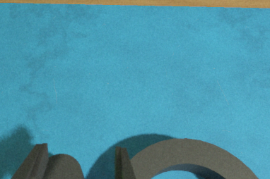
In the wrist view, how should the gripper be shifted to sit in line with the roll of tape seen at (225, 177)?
Right by 0.092 m, down by 0.049 m.

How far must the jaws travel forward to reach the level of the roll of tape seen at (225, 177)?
0.033 m.

